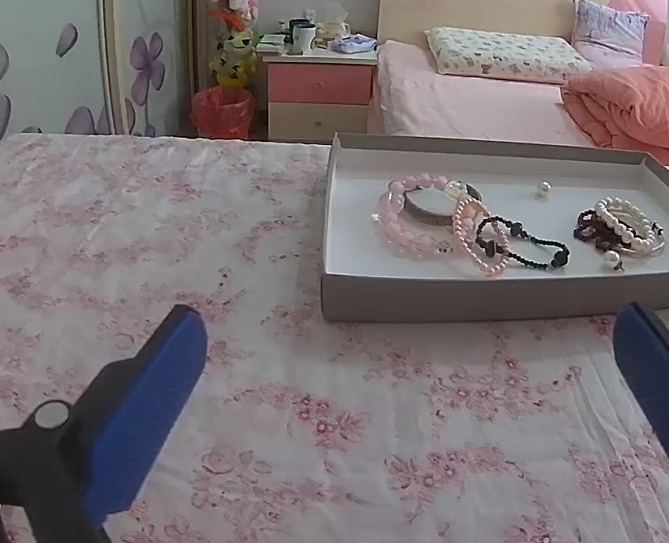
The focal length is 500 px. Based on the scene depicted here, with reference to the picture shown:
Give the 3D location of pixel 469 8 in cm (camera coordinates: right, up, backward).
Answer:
(60.0, 119.2, -196.8)

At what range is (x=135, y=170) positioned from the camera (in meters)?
0.447

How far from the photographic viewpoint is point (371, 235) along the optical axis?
1.218 ft

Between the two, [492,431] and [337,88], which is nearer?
[492,431]

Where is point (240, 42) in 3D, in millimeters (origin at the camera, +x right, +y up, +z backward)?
(-438, 975, -1976)

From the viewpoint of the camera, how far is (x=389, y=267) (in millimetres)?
339

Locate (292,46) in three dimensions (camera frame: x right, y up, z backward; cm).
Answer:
(-20.2, 94.6, -195.7)

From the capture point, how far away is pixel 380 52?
1990 mm

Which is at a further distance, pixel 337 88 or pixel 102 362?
pixel 337 88

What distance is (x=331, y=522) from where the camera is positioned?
0.197 meters

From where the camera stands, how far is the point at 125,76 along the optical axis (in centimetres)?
151.0

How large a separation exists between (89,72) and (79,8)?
0.206 meters

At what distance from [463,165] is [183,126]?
206.1 centimetres

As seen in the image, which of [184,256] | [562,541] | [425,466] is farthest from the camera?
[184,256]

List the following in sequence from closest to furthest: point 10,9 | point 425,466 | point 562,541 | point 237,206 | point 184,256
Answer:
point 562,541, point 425,466, point 184,256, point 237,206, point 10,9

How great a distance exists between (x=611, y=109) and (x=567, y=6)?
42.30 inches

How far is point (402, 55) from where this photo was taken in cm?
192.4

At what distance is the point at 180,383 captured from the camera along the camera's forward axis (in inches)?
4.00

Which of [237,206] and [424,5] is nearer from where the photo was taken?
[237,206]

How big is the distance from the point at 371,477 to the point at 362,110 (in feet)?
6.382

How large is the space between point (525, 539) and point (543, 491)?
0.028 meters

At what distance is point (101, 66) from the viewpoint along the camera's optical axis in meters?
1.367

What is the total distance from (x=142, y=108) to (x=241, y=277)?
164.3 centimetres
